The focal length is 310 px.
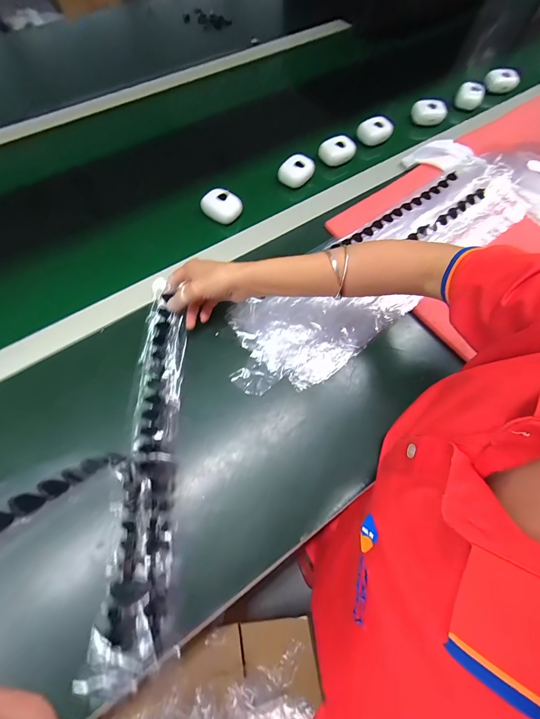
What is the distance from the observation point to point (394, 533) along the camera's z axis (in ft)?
0.725

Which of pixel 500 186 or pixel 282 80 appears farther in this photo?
pixel 282 80

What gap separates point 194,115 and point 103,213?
0.967 feet

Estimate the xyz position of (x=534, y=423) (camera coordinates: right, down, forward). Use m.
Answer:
(0.151, 0.037, 0.176)

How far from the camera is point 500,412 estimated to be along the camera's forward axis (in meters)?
0.215

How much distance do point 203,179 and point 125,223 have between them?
0.197m

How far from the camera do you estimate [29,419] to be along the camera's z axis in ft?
1.419

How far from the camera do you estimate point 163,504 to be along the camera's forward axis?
12.58 inches

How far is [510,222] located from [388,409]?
1.208ft

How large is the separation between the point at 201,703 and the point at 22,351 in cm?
75.2

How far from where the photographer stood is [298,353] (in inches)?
15.92

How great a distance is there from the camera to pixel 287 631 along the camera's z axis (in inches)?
27.05

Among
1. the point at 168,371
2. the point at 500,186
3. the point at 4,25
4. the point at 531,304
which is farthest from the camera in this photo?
the point at 4,25

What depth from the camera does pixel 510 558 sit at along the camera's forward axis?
0.152m

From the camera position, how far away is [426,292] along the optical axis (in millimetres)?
339

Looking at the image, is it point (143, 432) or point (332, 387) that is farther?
point (332, 387)

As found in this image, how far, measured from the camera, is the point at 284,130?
97.0 cm

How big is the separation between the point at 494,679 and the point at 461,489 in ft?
0.280

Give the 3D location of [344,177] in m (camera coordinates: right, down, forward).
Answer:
(0.137, -0.337, 0.569)

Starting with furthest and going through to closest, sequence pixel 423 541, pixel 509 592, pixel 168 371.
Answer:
pixel 168 371
pixel 423 541
pixel 509 592

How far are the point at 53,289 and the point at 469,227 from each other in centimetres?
89.9

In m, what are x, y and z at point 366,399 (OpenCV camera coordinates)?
(0.124, 0.051, 0.394)

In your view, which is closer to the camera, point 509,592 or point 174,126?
point 509,592
